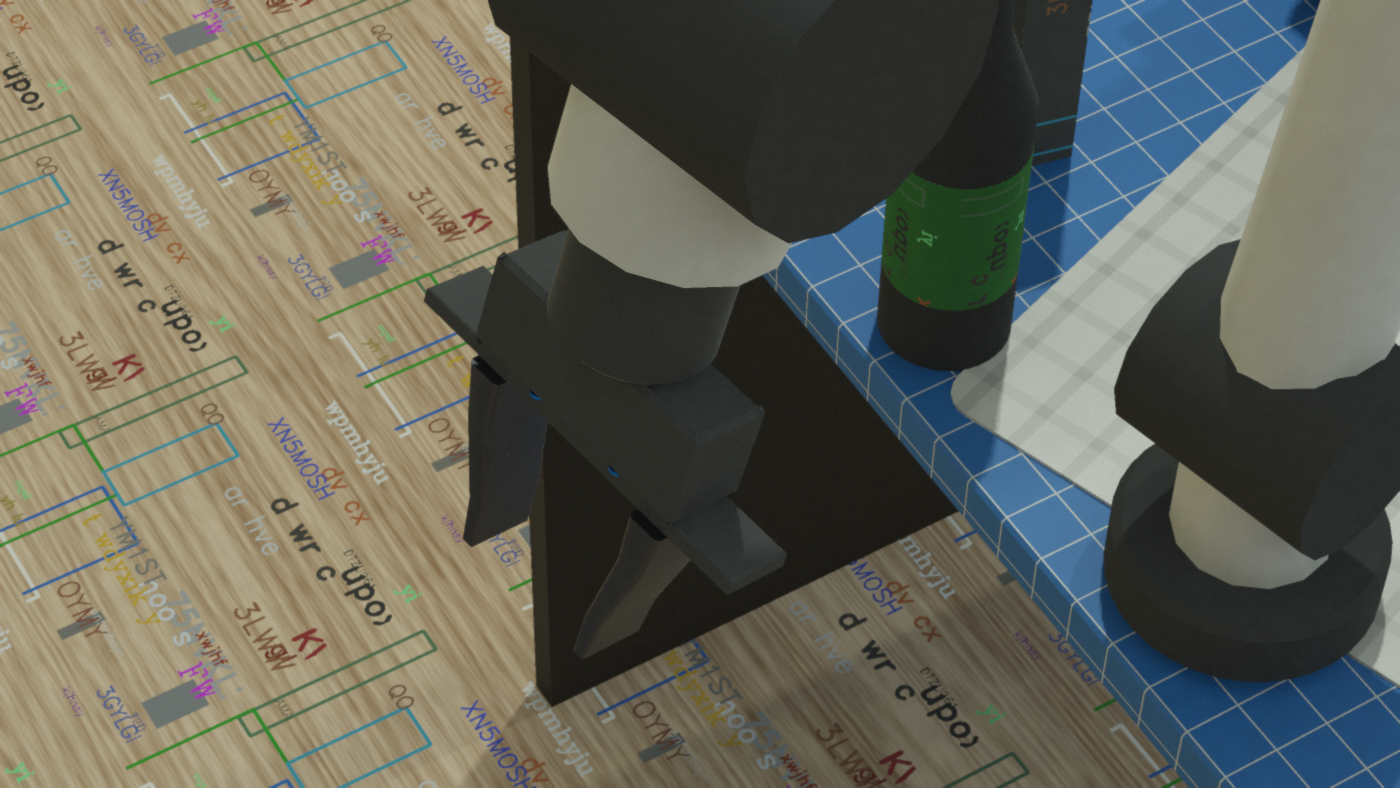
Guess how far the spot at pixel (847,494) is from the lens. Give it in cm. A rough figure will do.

214

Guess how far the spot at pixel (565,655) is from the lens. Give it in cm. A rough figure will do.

209

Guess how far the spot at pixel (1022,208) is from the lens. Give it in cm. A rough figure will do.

144

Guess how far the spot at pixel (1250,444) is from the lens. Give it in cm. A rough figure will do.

130

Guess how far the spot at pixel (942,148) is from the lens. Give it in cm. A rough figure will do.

139

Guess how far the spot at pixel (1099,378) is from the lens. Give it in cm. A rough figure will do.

149

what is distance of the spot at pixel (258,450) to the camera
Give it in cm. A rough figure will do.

225

